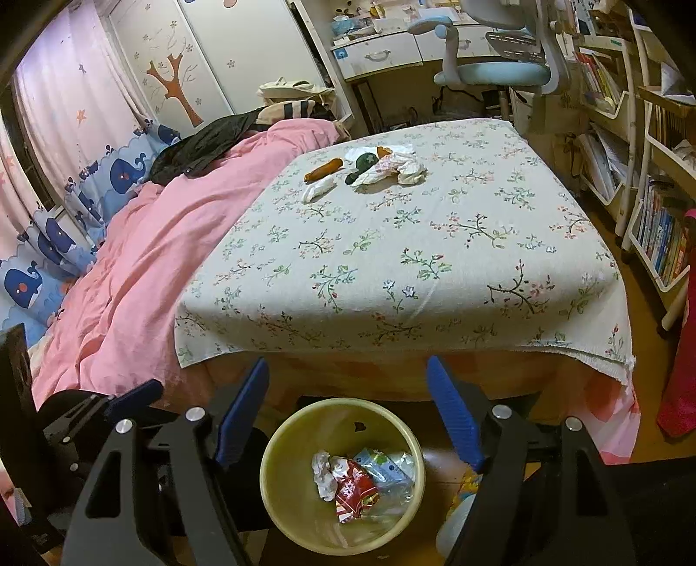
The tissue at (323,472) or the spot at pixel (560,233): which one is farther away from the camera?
the tissue at (323,472)
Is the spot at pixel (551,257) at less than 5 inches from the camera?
no
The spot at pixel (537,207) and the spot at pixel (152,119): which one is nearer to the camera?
the spot at pixel (537,207)
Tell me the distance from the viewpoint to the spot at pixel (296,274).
roughly 10.1 inches
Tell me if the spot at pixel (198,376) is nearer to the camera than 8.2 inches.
no
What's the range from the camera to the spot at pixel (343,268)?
roughly 9.4 inches
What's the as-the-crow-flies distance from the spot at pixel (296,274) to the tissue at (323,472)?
roughly 13.7 inches
